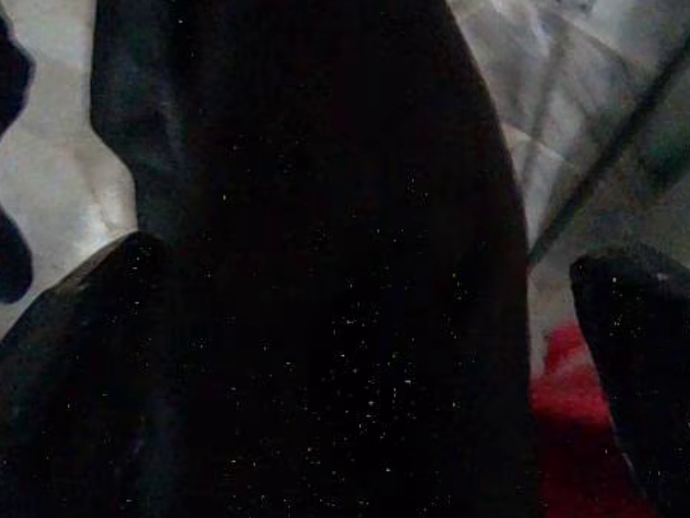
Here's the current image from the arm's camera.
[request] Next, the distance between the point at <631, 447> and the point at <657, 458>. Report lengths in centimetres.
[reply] 0.6
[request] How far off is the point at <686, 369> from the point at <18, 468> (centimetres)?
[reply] 7.4
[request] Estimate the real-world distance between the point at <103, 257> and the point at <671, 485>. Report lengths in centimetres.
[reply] 8.1
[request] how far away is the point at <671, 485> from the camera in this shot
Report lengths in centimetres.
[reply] 7.9
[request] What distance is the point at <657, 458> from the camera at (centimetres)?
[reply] 8.1
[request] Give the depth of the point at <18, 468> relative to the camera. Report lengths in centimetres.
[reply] 6.0
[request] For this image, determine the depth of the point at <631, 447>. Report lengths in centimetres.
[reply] 8.7
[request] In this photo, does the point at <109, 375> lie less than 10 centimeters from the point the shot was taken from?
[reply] yep
